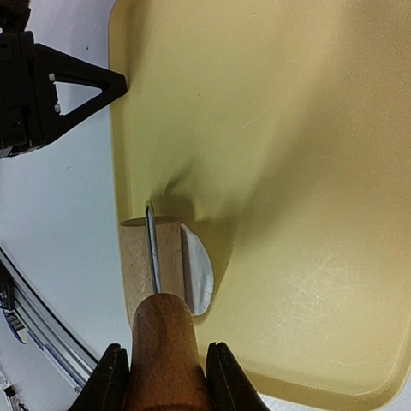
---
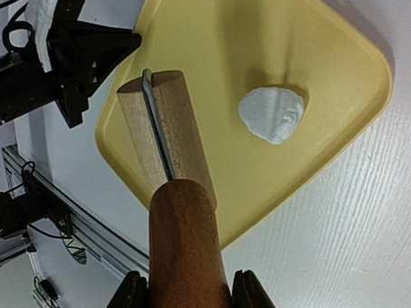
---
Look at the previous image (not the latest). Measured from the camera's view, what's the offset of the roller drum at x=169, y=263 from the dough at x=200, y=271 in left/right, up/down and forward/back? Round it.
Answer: left 0.02 m / up 0.01 m / back 0.00 m
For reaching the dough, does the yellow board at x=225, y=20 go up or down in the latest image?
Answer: down
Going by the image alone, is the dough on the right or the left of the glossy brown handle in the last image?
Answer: right
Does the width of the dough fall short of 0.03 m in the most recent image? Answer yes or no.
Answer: no
